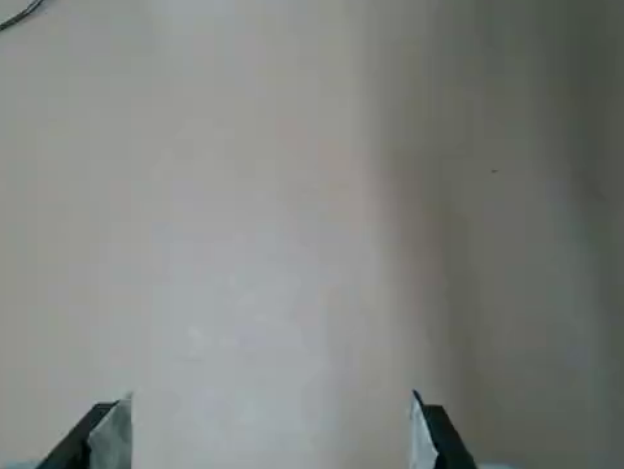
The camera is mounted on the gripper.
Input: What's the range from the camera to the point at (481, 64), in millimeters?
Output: ~497 millimeters.
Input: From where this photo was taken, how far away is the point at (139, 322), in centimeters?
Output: ~53.4 centimeters.
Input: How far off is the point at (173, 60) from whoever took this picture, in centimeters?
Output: ~51.3 centimeters.
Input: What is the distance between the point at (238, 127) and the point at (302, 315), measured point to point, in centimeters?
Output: ~20.3 centimeters.
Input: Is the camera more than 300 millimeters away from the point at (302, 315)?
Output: Yep.
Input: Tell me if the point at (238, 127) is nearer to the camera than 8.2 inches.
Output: Nope.
